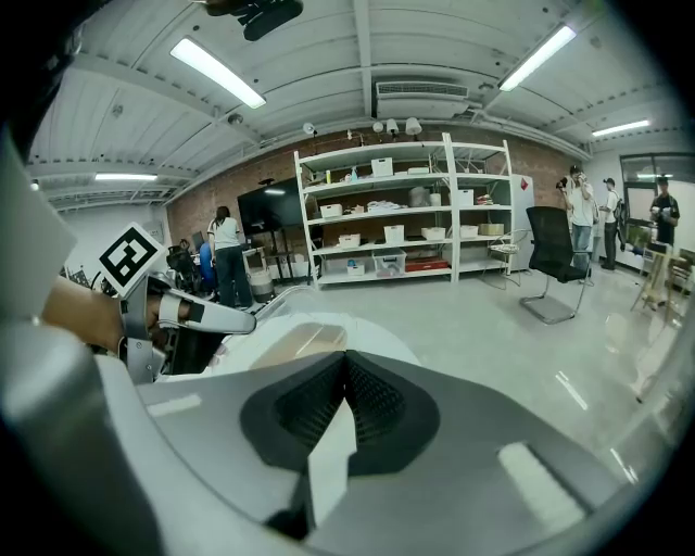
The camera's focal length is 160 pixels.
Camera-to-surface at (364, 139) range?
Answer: I'd estimate 246 cm.
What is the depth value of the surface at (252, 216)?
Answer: Estimated at 258 cm.
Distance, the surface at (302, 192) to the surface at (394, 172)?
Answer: Approximately 159 cm.
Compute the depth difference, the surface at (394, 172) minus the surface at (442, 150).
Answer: Something like 59 cm.
